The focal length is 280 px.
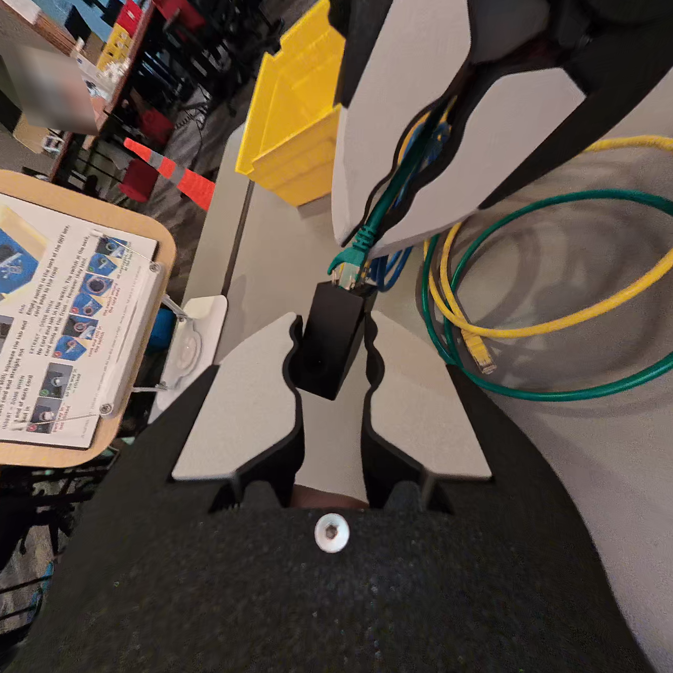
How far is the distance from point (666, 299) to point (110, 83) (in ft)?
10.400

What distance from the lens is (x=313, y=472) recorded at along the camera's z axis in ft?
0.990

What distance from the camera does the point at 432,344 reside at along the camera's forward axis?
0.858 feet

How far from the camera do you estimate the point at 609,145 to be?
7.96 inches

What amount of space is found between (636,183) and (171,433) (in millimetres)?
319

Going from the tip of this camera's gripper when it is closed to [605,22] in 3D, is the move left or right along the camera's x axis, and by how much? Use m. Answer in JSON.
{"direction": "right", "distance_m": 0.076}

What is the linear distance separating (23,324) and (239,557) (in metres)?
0.464

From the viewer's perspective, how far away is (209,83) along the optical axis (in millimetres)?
2744

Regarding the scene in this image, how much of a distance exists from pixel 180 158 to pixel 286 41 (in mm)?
3789

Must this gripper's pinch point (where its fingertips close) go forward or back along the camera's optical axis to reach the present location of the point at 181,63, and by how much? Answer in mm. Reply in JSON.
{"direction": "forward", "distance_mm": 2454}

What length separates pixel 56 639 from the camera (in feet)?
0.135

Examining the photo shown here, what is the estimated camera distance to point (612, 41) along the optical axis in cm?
7.9

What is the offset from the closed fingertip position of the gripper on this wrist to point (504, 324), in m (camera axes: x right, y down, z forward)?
(0.138, 0.000, 0.087)

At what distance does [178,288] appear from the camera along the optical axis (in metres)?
2.342

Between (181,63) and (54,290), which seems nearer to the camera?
(54,290)

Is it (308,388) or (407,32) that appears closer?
(407,32)

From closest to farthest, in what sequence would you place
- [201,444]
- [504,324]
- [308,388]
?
1. [201,444]
2. [308,388]
3. [504,324]

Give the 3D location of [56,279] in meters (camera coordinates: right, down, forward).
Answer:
(-0.352, -0.072, 0.355)

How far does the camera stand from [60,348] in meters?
0.347

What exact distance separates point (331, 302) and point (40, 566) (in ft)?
13.252

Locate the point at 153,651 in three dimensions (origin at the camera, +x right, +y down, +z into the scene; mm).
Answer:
(-24, 42, 37)

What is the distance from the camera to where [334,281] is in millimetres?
133

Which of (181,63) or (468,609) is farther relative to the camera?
(181,63)

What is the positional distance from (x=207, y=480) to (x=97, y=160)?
228.33 inches

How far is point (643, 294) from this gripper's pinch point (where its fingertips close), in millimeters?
208

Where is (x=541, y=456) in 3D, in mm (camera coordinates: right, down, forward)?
(47, 28, 65)

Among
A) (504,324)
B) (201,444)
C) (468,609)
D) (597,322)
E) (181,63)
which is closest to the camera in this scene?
(468,609)
